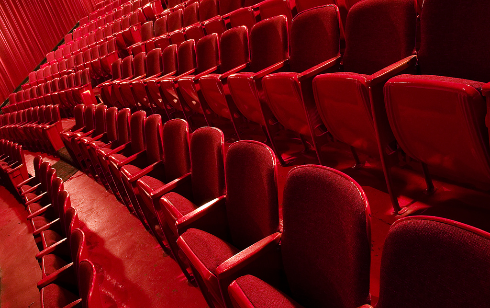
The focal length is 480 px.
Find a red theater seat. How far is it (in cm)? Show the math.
Position in the image: (303, 71)
Edge pixels: (293, 130), (321, 6)
Apparent size = √((321 - 293)² + (130 - 6)²) = 127 px
Actual size ≈ 77.3 cm
Distance = focal length · actual size / apparent size = 480 · 77.3 / 127 = 292.2 cm
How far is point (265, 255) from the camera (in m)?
1.953
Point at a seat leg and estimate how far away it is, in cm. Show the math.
Position in the image: (428, 180)
Edge pixels: (423, 162), (431, 194)
Apparent size = √((431 - 423)² + (194 - 162)²) = 33 px
Actual size ≈ 16.6 cm
Distance = focal length · actual size / apparent size = 480 · 16.6 / 33 = 241.5 cm
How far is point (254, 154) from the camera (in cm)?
204.4
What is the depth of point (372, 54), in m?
2.650
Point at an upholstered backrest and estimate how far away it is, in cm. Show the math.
Position in the image: (251, 192)
Edge pixels: (249, 140), (252, 243)
Apparent size = √((252 - 249)² + (243 - 140)²) = 103 px
Actual size ≈ 44.9 cm
Distance = focal length · actual size / apparent size = 480 · 44.9 / 103 = 209.2 cm
